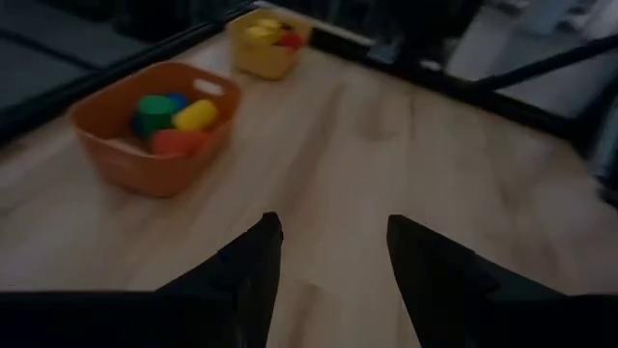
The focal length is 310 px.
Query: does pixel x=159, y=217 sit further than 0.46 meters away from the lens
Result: No.
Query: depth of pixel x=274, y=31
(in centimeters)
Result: Around 50.0 centimeters.
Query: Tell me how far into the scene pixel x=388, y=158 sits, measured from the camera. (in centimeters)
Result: Around 42.2 centimeters.
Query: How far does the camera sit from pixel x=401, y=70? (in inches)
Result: Around 25.1 inches.
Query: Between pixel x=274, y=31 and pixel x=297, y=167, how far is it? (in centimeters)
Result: Around 26.5 centimeters.
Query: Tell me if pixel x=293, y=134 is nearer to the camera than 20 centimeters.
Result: No.
